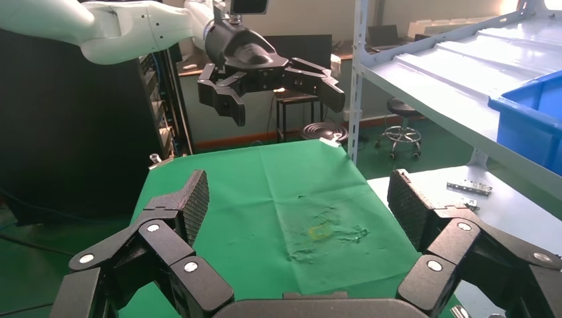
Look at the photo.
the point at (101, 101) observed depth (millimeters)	1586
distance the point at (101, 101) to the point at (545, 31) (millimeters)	1886
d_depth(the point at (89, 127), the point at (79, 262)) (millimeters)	1552
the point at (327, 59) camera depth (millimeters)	2207
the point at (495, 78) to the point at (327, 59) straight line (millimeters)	1708
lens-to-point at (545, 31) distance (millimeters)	754
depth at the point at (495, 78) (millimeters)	615
